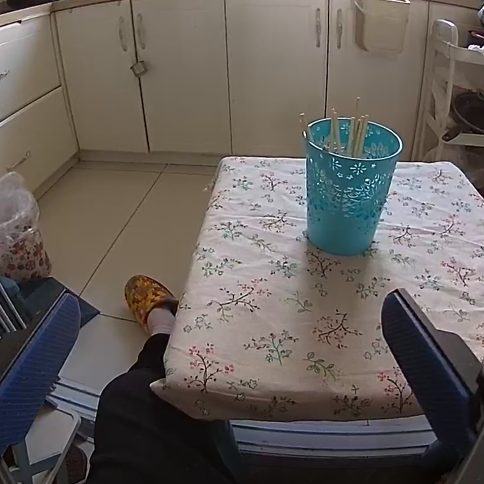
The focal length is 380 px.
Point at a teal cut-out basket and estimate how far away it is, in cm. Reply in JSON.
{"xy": [347, 191], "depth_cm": 43.9}
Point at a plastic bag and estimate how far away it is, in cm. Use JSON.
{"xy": [5, 207], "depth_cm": 92.7}
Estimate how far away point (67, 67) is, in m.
1.455
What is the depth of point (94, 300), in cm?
99.2
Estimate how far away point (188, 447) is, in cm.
31.0
